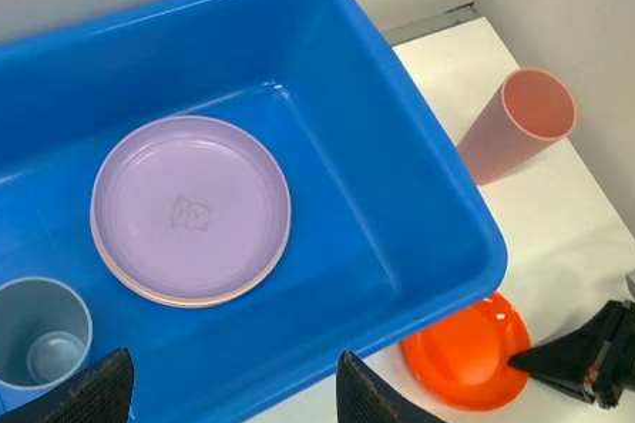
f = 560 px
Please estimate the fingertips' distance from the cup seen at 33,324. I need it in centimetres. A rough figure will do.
40 cm
